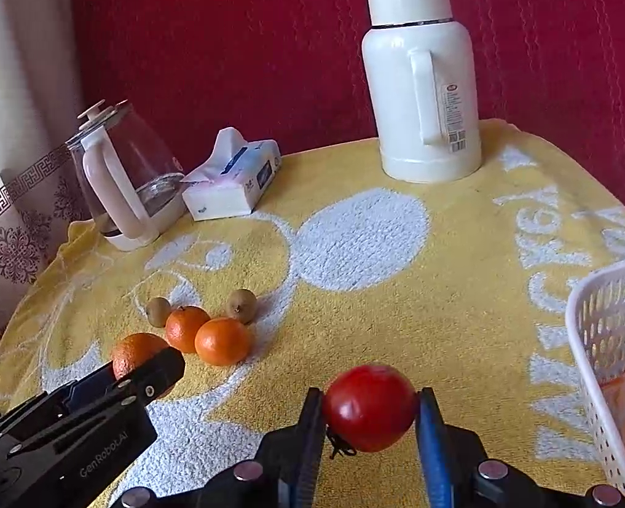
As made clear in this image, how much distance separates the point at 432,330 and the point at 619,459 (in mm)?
163

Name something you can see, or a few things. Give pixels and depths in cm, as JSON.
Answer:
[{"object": "red fruit", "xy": [371, 406], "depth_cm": 10.2}]

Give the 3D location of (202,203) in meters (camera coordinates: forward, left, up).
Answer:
(0.465, 0.140, 0.067)

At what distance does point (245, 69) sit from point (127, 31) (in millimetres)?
389

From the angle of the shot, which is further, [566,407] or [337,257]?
[337,257]

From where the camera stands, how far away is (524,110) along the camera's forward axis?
696 millimetres

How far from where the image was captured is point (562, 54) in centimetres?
62.4

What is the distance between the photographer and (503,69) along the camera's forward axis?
680mm

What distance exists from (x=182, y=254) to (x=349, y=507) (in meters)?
0.333

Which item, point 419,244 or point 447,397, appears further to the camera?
point 419,244

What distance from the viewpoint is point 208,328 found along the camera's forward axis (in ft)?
0.866

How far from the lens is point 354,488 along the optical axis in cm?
17.2

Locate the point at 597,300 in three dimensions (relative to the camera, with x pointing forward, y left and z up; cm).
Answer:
(15.2, -14.5, -2.0)

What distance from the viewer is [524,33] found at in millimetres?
636

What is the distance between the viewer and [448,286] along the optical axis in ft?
0.892

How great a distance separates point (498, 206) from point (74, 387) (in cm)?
37.2

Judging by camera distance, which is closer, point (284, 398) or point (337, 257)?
point (284, 398)

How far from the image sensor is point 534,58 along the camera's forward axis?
649mm
